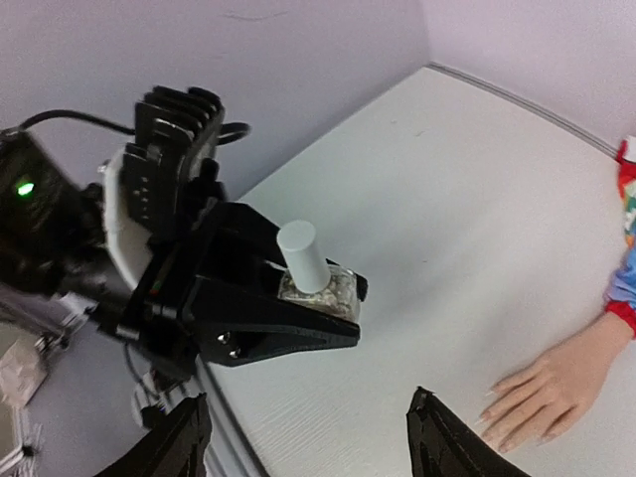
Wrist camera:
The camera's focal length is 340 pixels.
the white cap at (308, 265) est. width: 0.6 inches.
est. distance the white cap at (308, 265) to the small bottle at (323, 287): 0.7 inches.
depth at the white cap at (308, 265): 5.5 inches.
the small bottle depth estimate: 6.0 inches.
